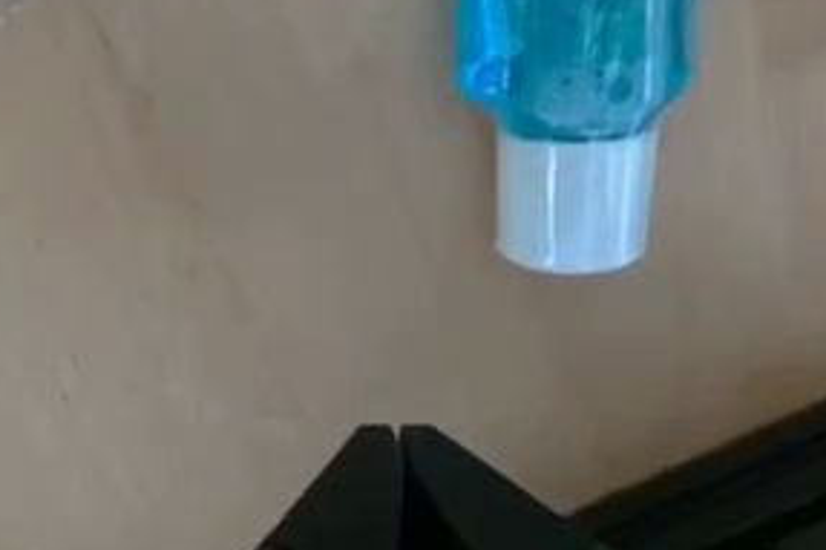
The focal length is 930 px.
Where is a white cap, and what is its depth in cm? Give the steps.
Pixel: (577, 185)
Edges: (499, 201), (651, 201)
Size in pixels = 651 − 499 = 152 px
Real size ≈ 2.1 cm
Depth = focal length × real size ÷ size in pixels = 930 × 2.1 ÷ 152 = 12.8 cm
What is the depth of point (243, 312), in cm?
14.5
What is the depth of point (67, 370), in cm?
14.5
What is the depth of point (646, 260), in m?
0.153
